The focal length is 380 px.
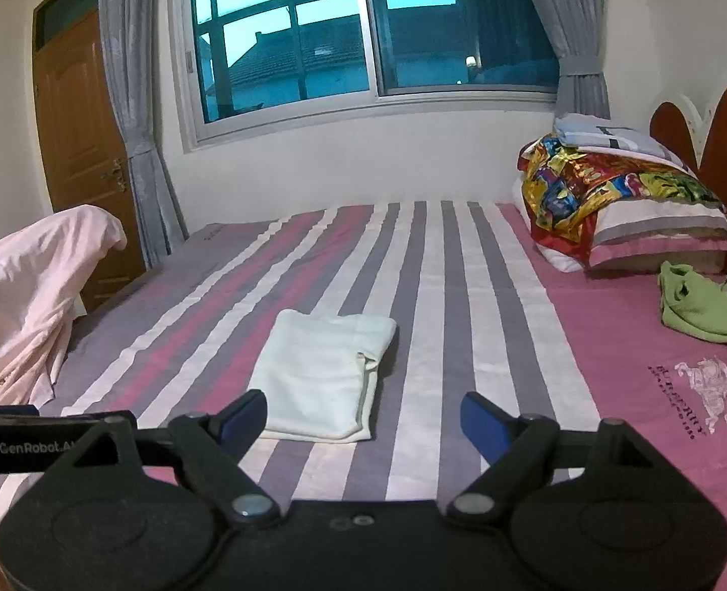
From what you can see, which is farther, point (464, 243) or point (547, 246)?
point (464, 243)

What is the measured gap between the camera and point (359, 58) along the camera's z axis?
131.7 centimetres

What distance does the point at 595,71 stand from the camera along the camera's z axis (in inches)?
40.07

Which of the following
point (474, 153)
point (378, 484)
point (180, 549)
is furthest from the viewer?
point (474, 153)

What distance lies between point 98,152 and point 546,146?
2066 mm

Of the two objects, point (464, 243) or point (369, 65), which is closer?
point (464, 243)

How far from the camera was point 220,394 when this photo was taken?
54.5cm

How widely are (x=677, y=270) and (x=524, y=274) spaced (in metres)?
0.380

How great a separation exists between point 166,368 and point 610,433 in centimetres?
71.2

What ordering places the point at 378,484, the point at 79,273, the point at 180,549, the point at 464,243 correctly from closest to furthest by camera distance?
1. the point at 180,549
2. the point at 378,484
3. the point at 79,273
4. the point at 464,243

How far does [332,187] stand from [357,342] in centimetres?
106.2

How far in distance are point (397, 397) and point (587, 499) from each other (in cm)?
46.0

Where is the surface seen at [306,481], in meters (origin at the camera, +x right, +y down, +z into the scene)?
(-0.065, 0.210, 0.382)

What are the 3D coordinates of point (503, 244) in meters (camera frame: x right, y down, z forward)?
(0.381, -0.140, 0.962)

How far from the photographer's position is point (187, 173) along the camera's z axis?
1541 millimetres

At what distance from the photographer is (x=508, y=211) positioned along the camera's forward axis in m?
1.256

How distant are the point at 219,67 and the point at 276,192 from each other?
694mm

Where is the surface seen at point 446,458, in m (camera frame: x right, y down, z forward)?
(0.095, 0.185, 0.392)

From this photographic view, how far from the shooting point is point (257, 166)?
4.899ft

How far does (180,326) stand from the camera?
77.9cm

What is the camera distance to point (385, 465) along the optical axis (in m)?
0.395

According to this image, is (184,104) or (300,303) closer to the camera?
(300,303)

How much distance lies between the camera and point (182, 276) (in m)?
1.067
